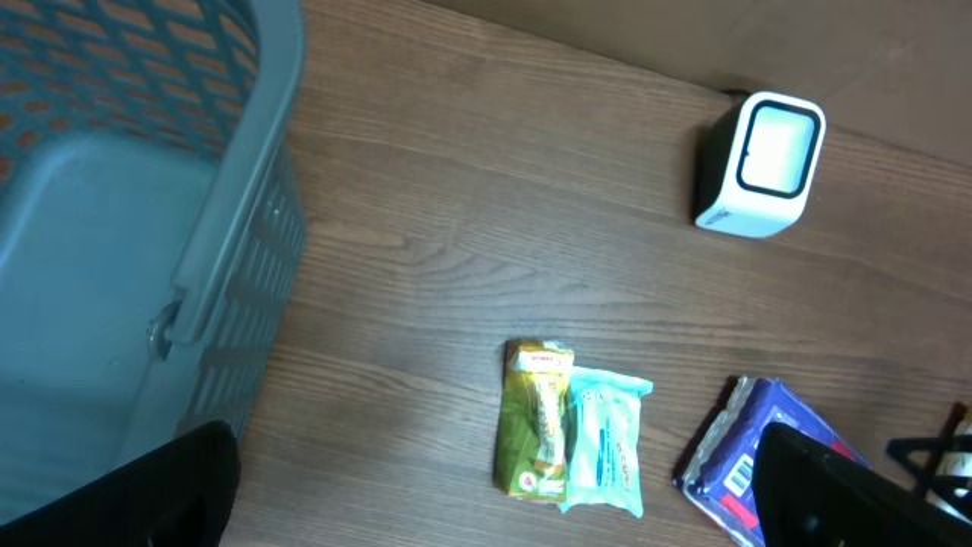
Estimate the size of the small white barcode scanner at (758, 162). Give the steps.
Real size ≈ 13.7 cm
Edge pixels: (741, 234), (776, 92)
Size in pixels = √((776 − 741)² + (234 − 92)²) = 146 px
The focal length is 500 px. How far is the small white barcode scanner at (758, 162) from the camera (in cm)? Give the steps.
Distance = focal length × real size ÷ size in pixels = 500 × 13.7 ÷ 146 = 46.9 cm
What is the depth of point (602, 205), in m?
0.509
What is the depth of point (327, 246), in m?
0.460
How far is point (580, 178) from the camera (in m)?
0.510
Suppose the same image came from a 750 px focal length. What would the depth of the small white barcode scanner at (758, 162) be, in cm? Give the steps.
Distance = focal length × real size ÷ size in pixels = 750 × 13.7 ÷ 146 = 70.4 cm
